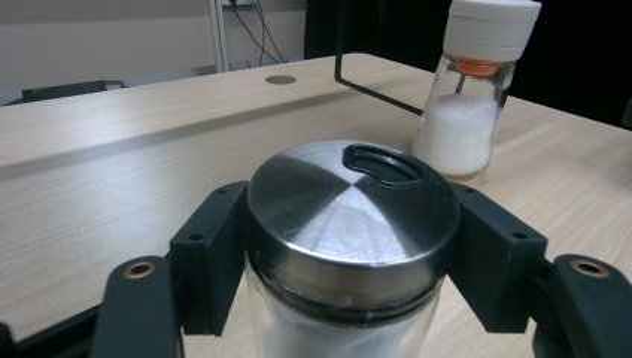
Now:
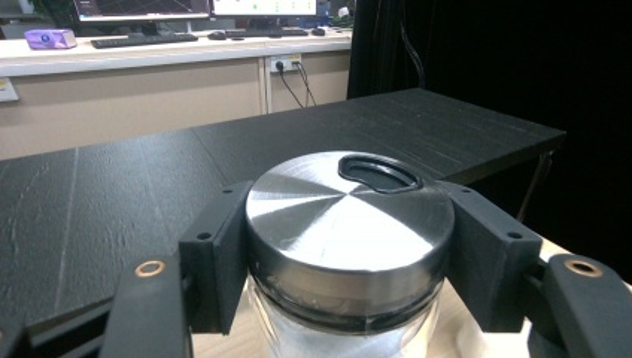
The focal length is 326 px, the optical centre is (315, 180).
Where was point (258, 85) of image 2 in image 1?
[209, 21]
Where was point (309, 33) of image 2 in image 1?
out of view
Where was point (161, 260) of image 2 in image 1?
on the gripper
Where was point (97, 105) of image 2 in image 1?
[15, 32]
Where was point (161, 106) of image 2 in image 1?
[98, 39]
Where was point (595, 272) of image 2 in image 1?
on the gripper
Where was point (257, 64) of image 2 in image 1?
out of view
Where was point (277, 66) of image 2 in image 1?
[230, 0]
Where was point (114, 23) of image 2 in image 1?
out of view
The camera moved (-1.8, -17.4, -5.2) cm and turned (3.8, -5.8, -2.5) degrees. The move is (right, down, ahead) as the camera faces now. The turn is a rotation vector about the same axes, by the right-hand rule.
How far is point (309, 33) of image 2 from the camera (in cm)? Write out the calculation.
Same point in image 1: out of view, so can't triangulate
Estimated depth ≈ 179.7 cm
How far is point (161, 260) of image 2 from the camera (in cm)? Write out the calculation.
Same point in image 1: it moves with the camera, so can't triangulate
Estimated depth ≈ 6.5 cm
